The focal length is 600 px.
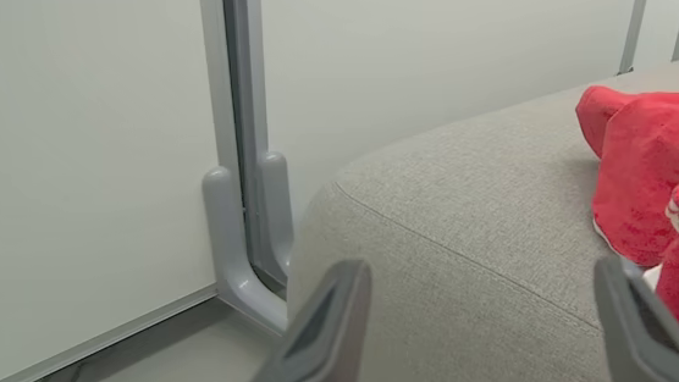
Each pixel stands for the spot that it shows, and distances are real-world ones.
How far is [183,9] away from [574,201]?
48.7 cm

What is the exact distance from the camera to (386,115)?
97.8 centimetres

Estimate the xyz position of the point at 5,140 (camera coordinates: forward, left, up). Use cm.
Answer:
(65.5, 30.6, 4.5)

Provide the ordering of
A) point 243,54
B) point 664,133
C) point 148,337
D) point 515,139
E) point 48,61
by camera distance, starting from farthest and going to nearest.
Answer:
point 148,337 > point 243,54 > point 48,61 > point 515,139 > point 664,133

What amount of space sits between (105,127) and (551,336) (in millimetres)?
533

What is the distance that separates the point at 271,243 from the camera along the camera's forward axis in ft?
2.962

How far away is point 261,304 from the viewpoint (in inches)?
33.41

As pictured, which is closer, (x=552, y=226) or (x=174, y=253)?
(x=552, y=226)

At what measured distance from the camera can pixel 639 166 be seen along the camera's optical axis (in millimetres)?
367

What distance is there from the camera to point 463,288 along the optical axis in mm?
424

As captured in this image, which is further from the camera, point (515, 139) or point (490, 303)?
point (515, 139)

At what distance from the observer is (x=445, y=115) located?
42.21 inches

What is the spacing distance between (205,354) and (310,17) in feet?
1.554

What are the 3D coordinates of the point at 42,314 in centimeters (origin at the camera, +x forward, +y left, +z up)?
(73.4, 31.5, -13.6)

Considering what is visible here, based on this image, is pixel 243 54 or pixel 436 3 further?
pixel 436 3

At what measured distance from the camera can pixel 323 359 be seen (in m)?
0.084

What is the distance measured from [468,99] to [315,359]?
3.476ft

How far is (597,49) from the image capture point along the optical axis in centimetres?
134.4

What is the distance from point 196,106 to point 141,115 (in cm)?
6.3

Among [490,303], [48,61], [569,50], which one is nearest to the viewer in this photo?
[490,303]

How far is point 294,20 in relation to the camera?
2.674ft

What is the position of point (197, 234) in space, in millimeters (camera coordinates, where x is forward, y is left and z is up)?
(833, 175, -58)

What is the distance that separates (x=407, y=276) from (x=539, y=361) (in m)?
0.130
